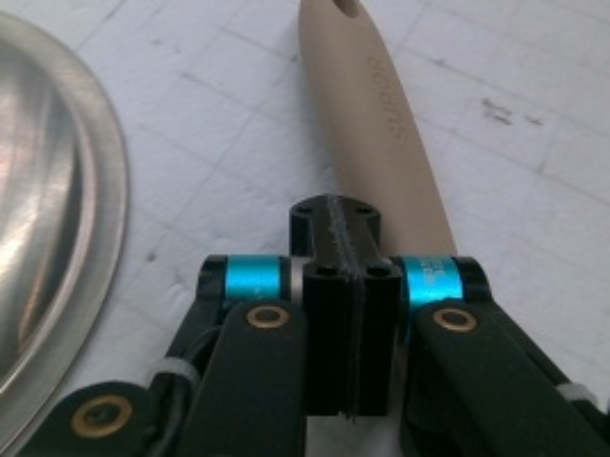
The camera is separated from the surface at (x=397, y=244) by 0.093 m.
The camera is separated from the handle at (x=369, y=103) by 0.099 m.
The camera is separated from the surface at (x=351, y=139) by 0.097 m.
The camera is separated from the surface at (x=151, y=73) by 0.134 m.
